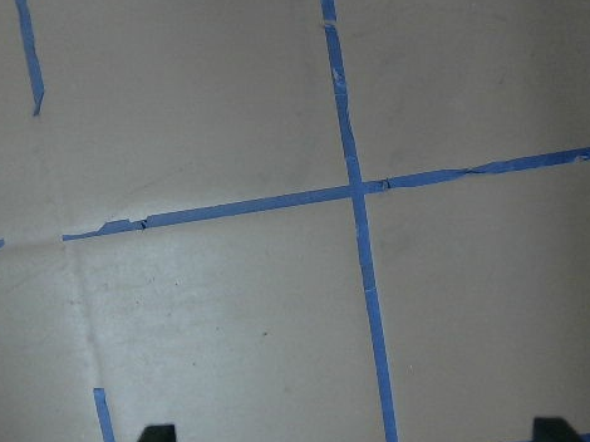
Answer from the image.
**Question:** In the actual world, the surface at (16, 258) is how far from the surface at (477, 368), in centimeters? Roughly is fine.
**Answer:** 40 centimeters

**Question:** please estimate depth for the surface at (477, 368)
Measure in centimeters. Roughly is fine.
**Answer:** 49 centimeters

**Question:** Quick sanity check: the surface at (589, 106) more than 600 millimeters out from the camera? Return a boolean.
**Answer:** false

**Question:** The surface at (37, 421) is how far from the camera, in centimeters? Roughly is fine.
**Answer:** 52 centimeters

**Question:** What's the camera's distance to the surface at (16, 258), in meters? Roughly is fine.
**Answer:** 0.50 meters

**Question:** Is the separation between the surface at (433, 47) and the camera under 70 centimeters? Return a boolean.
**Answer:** true

